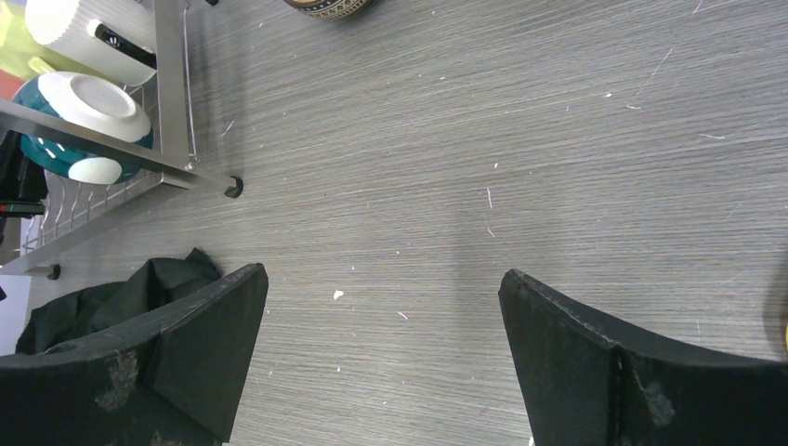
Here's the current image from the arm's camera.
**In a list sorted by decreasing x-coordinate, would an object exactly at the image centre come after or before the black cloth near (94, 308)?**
before

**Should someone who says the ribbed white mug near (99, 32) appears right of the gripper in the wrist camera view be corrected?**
yes

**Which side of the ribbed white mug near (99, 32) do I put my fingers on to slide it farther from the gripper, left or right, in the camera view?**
right

